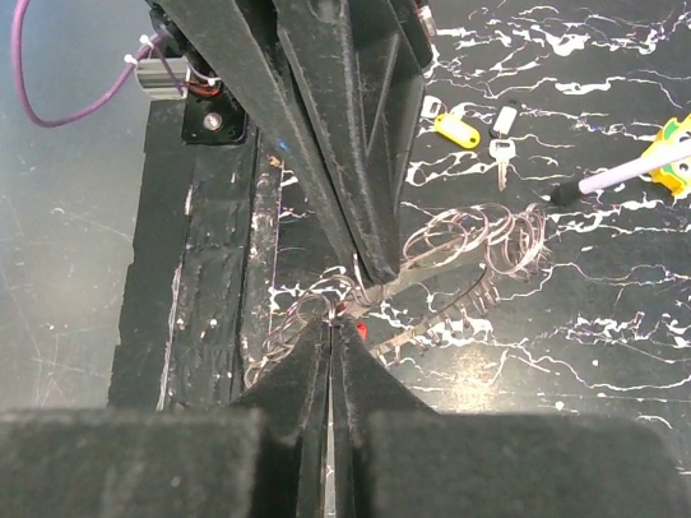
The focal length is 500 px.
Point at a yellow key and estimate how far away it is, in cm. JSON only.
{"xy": [448, 125], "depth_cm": 49.9}
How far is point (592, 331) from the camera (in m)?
0.436
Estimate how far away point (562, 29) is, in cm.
51.9
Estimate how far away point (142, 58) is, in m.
0.570
